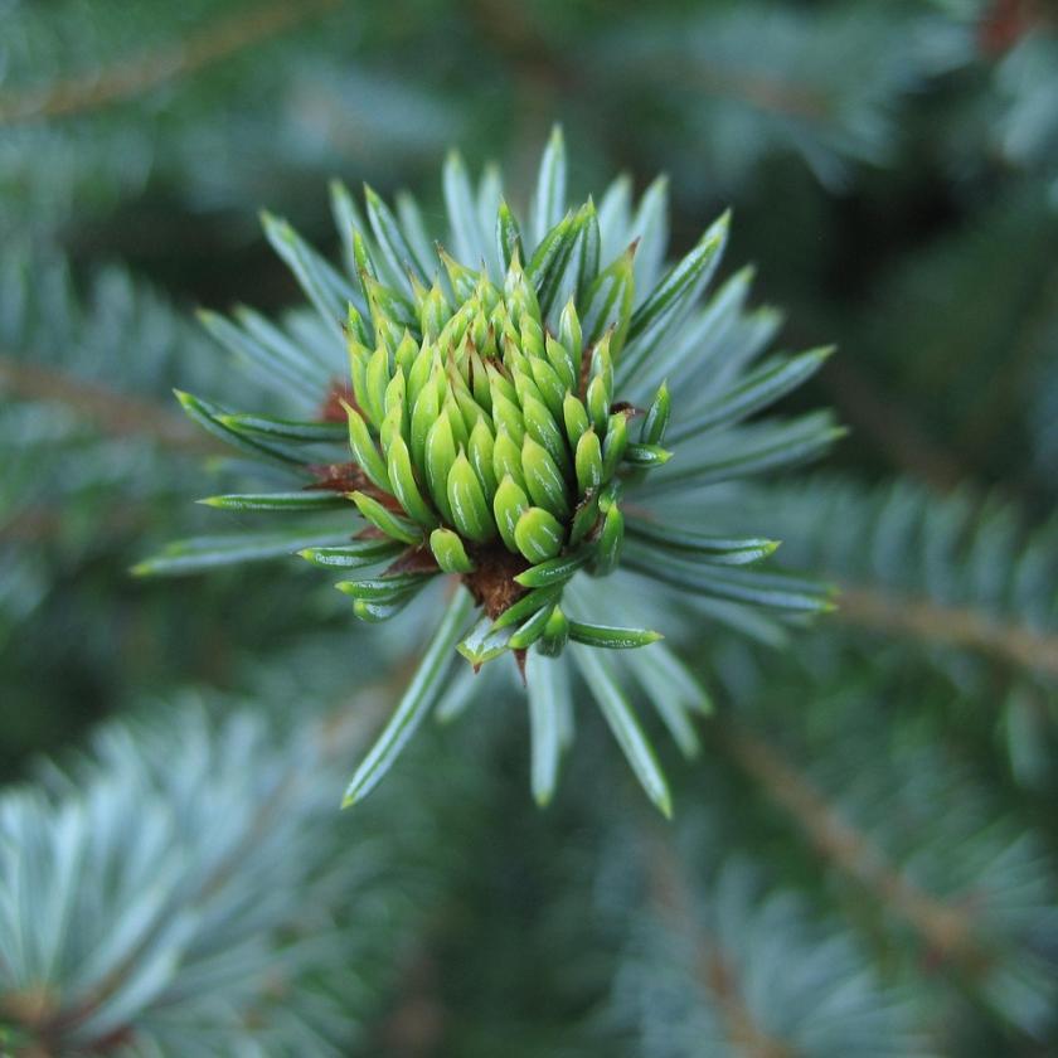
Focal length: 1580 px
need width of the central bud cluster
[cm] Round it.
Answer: 2
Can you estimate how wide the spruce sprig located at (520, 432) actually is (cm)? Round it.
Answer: 4
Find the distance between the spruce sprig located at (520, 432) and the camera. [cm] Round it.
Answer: 10
